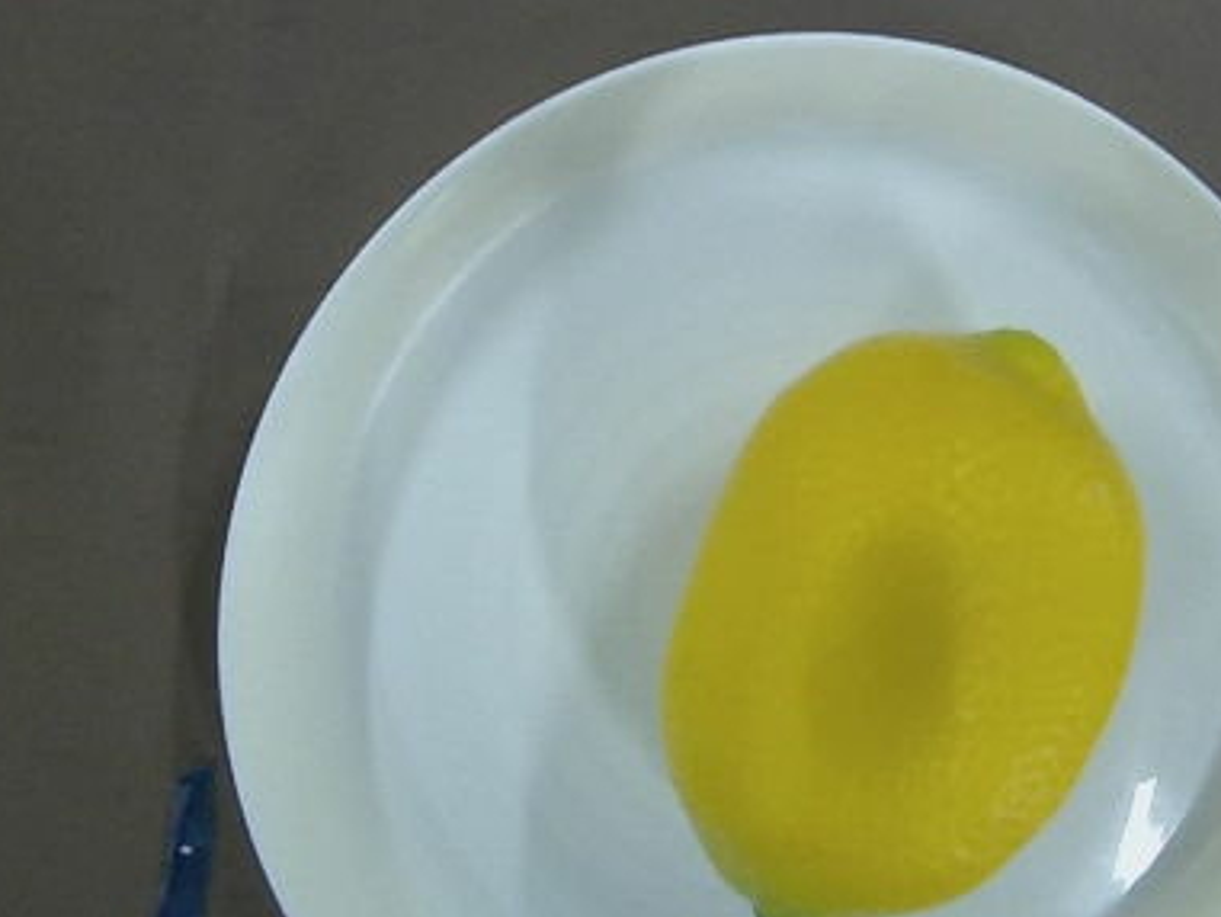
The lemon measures 6.4 cm across.
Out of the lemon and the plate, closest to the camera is the lemon.
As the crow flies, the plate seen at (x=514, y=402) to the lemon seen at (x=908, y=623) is 8.3 cm.
